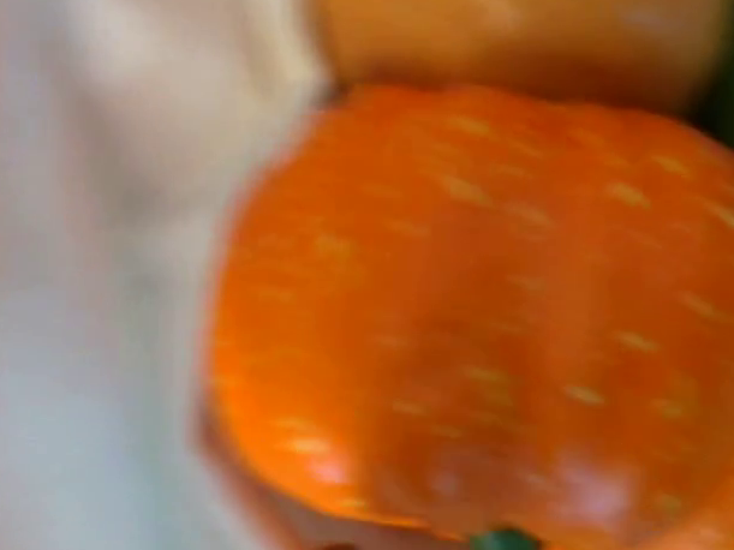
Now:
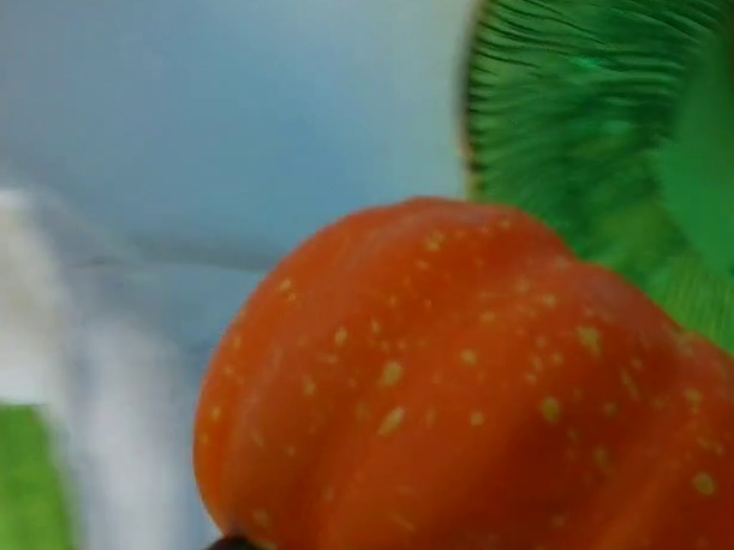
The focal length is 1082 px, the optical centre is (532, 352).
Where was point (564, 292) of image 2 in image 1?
moved
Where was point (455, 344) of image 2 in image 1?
moved
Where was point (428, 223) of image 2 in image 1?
moved
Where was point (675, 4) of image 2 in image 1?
out of view
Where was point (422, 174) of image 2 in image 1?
out of view
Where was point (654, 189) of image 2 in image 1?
out of view
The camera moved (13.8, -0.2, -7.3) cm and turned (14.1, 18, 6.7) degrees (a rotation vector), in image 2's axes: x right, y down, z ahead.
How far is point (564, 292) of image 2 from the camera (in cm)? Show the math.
Same point in image 1: it moved, so can't triangulate
Depth ≈ 11.0 cm
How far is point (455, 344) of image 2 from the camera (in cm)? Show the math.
Same point in image 1: it moved, so can't triangulate
Depth ≈ 10.5 cm
